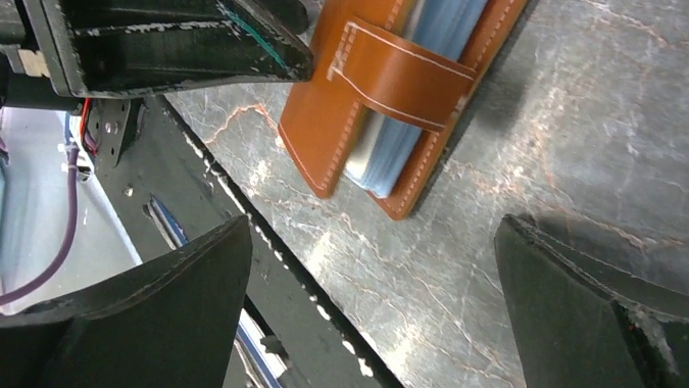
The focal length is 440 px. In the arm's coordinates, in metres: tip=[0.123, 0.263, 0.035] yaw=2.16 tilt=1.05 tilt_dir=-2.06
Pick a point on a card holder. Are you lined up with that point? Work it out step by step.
Card holder: at (381, 75)
Where the gripper would land, going straight down: (425, 215)
Error right in the picture ≈ 0.013 m, after correcting for the viewing angle (in raw pixels, the point is left of the landing spot)
Error up in the picture ≈ 0.046 m
Picture right, in the arm's axes = (cos(yaw), sin(yaw)) = (cos(2.16), sin(2.16)) = (-0.556, 0.831)
Picture up, in the arm's axes = (-sin(yaw), cos(yaw)) = (-0.831, -0.556)
Move = error right * picture right + error up * picture up = 0.013 * (-0.556, 0.831) + 0.046 * (-0.831, -0.556) = (-0.045, -0.015) m
Goal = tip + move = (0.123, 0.263) + (-0.045, -0.015) = (0.078, 0.248) m
Length of the move = sqrt((-0.045)^2 + (-0.015)^2) = 0.047 m
Lined up (within 0.02 m)? 0.047 >= 0.02, so no
